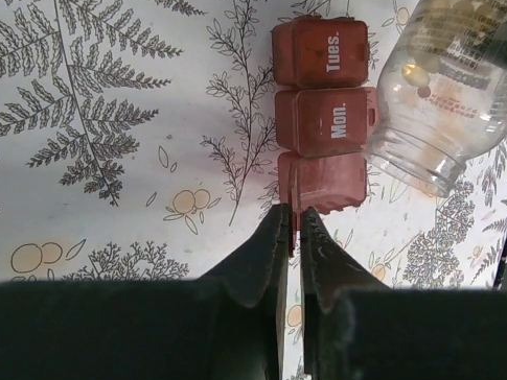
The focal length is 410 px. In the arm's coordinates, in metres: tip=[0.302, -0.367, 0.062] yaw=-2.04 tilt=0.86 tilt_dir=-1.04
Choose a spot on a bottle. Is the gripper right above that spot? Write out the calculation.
Bottle: at (471, 49)
Spot straight below the gripper: (239, 189)
Error right in the image ≈ 0.043 m
Error up in the image ≈ 0.059 m
Image right, in the arm's axes = (cos(yaw), sin(yaw)) = (cos(-2.04), sin(-2.04)) = (-0.452, -0.892)
Image up, in the arm's axes = (-sin(yaw), cos(yaw)) = (0.892, -0.452)
Move = error right × image right + error up × image up = 0.043 × (-0.452, -0.892) + 0.059 × (0.892, -0.452) = (0.033, -0.065) m
Target = tip + move = (0.302, -0.367) + (0.033, -0.065) = (0.335, -0.432) m
Distance to move = √(0.033² + (-0.065)²) = 0.073 m
Lined up (within 0.02 m)? 0.073 ≥ 0.02, so no
